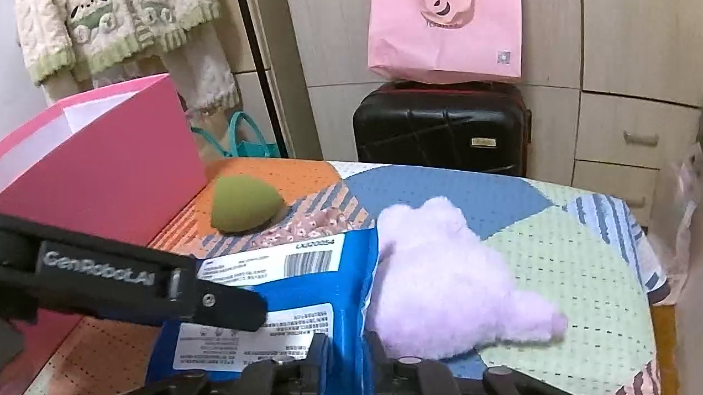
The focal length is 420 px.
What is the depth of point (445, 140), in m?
0.76
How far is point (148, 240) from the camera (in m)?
0.30
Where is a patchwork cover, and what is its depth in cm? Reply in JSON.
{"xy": [573, 245], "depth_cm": 23.0}
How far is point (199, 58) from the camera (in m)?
1.11
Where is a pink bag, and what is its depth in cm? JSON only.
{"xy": [444, 21], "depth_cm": 70.5}
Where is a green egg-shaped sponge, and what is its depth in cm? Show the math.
Pixel: (244, 203)
Opposite edges: (212, 203), (283, 203)
Size in the image = 283 - 212 = 71 px
Real size ≈ 5.1 cm
Depth = focal length · real size / size in the image = 420 · 5.1 / 71 = 30.2 cm
